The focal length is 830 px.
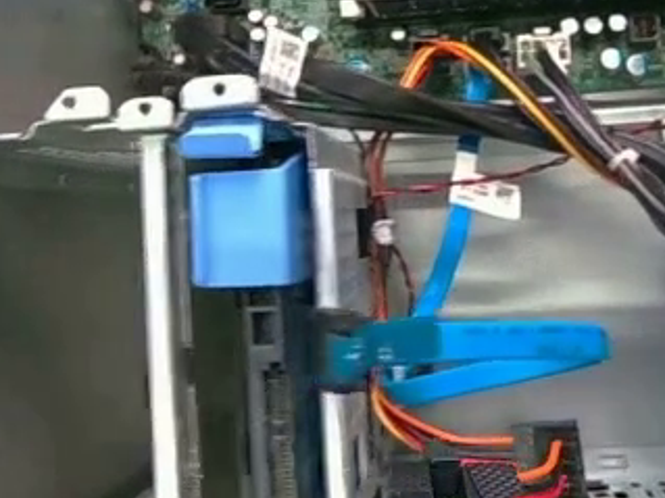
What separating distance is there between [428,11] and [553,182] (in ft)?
0.280

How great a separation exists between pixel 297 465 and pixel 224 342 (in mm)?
33

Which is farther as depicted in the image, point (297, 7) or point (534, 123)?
point (297, 7)

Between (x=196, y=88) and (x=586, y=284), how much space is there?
19.8cm

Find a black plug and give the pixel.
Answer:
(572,459)

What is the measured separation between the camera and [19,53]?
22.7 cm

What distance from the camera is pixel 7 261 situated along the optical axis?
0.236 m

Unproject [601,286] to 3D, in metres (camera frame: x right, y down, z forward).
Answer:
(0.107, 0.015, 0.326)

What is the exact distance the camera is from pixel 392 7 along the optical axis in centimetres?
30.2

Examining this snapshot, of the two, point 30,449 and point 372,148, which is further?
point 372,148

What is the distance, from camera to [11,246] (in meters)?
0.239

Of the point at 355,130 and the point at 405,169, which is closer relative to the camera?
the point at 355,130

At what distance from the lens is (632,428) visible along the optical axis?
1.070 ft

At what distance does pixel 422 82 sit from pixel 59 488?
171 millimetres

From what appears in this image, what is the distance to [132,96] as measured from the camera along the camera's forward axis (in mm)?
320

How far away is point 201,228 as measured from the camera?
188 mm

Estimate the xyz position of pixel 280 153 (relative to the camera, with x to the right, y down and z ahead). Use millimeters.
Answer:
(-12, -23, 202)

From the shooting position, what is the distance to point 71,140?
21.1cm
